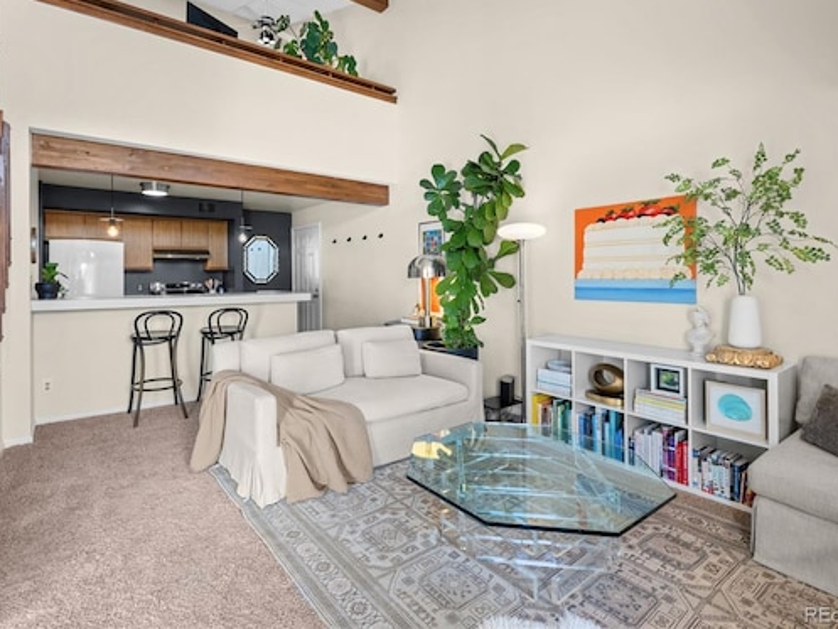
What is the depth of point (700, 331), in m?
3.135
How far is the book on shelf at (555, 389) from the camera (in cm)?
361.5
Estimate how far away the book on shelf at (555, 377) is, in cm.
362.1
